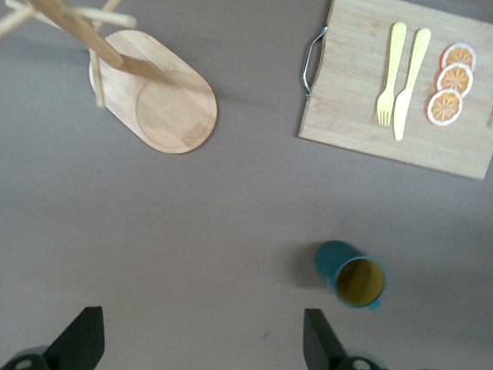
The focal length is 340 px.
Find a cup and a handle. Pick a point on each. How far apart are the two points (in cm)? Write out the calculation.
Cup: pixel (355, 291), depth ~ 55.0 cm
Handle: pixel (400, 28), depth ~ 52.7 cm
Offset across the image ~ 42.0 cm
Depth offset = 55.0 - 52.7 = 2.3 cm
Total distance = sqrt(offset across the image**2 + depth offset**2) = sqrt(42.0**2 + 2.3**2) = 42.1 cm
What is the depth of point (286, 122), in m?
0.564
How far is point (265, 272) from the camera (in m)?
0.602
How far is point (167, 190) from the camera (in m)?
0.572
